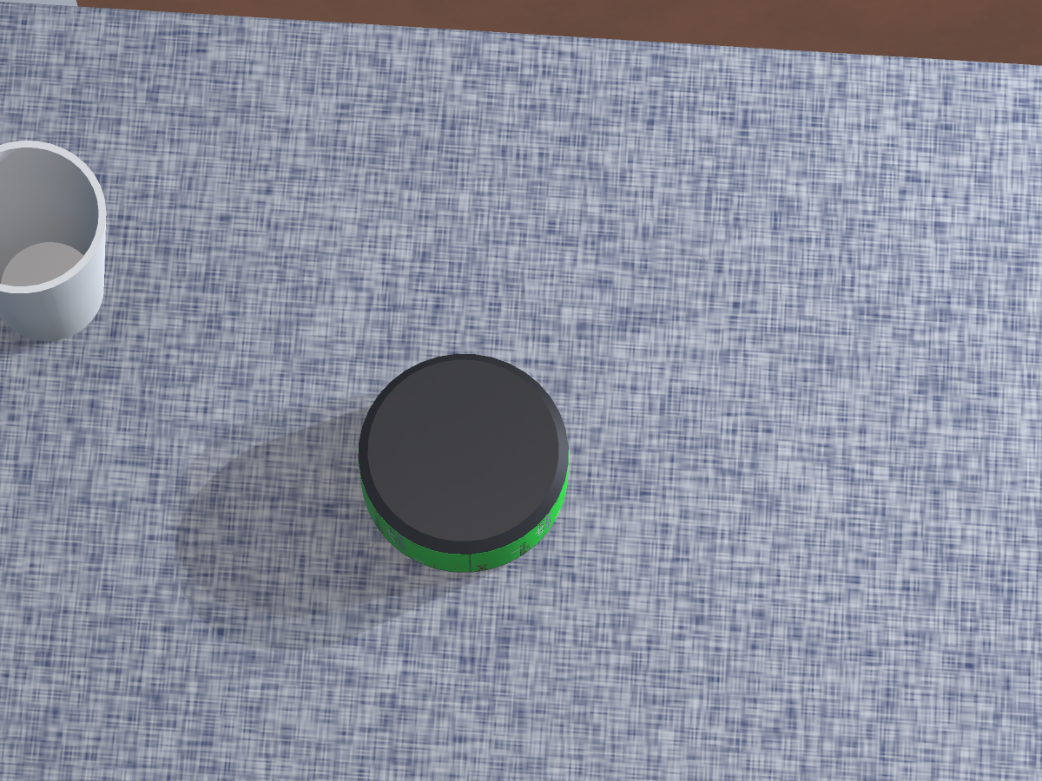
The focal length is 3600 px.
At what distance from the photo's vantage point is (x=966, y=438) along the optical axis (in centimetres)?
148.5

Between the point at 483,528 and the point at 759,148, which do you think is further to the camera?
the point at 759,148

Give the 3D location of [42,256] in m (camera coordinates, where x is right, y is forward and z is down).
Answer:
(-0.200, 1.506, -0.056)

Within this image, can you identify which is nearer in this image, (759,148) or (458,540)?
(458,540)

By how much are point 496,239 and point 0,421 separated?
22.0 cm

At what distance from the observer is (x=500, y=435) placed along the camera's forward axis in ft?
4.751

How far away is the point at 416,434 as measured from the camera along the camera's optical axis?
4.751ft

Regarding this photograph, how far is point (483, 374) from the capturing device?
4.779 feet

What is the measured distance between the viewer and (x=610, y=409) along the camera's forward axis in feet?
4.884

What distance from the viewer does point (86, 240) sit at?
1489mm

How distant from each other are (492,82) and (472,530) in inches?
8.42

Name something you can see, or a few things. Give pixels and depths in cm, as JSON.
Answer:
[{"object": "can", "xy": [464, 462], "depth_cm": 144.4}]

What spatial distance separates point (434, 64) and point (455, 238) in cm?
8.0

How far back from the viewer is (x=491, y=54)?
5.056 feet

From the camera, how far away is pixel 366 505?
4.809 feet

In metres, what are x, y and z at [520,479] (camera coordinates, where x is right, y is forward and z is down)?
(0.000, 1.442, 0.036)

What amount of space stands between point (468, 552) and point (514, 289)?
0.129 m
